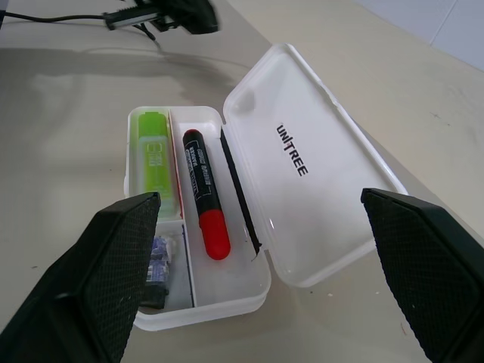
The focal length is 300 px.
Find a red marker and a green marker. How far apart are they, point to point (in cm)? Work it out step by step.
Red marker: at (205, 200), depth ≈ 22.6 cm
Green marker: at (154, 163), depth ≈ 24.2 cm
Offset in the image plane ≈ 5.2 cm
Depth offset = 24.2 - 22.6 = 1.6 cm
Total distance = √(offset in the image plane² + depth offset²) = √(5.2² + 1.6²) = 5.4 cm
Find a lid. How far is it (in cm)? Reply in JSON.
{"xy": [311, 166], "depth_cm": 19.0}
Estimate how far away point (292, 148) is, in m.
0.208
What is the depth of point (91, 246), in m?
0.064
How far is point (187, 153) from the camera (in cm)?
26.2
